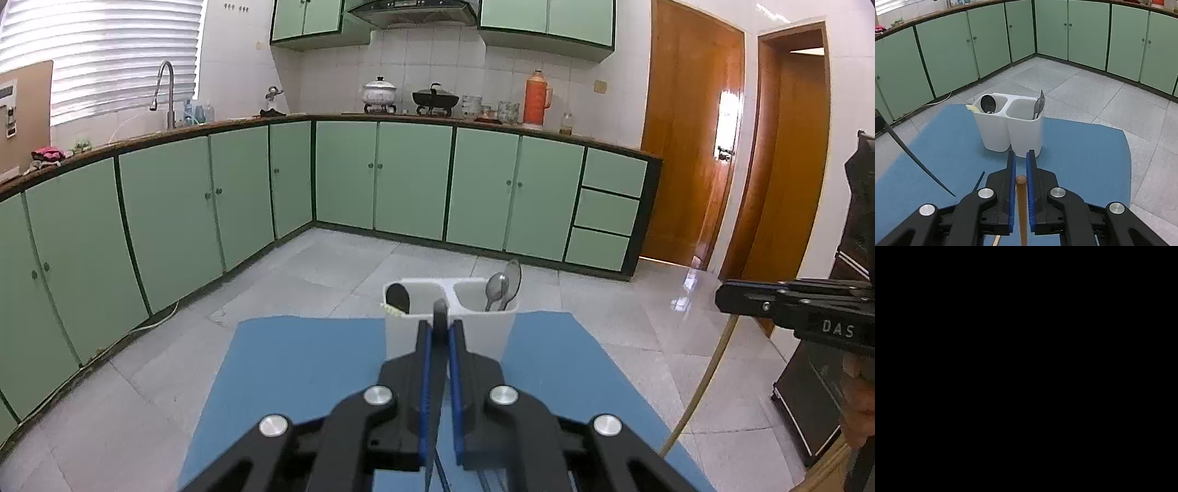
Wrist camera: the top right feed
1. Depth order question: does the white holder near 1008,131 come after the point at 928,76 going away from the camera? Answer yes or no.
no
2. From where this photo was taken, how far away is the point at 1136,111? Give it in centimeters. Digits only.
134.1
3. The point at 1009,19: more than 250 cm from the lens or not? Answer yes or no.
no
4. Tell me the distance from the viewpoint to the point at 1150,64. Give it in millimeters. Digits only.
1377
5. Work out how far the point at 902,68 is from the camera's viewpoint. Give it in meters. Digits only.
1.222
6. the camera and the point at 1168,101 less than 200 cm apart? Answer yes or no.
yes
